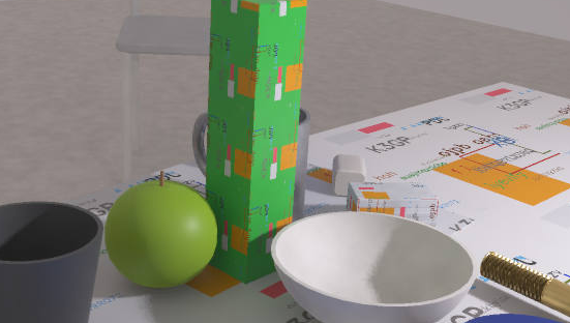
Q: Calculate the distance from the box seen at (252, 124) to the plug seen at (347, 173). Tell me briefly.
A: Around 8.1 inches.
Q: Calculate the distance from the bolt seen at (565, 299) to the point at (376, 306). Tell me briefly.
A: Around 5.8 inches.
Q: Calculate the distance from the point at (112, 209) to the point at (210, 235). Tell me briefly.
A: Around 2.6 inches.
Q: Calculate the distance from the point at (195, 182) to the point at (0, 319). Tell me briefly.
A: Around 12.3 inches.
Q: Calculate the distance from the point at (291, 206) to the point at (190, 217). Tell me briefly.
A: Around 3.2 inches.
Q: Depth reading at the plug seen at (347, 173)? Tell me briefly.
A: Estimated at 28.9 inches.
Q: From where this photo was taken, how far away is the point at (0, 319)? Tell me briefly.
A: 18.0 inches, roughly.
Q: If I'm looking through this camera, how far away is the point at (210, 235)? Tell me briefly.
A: 22.0 inches.
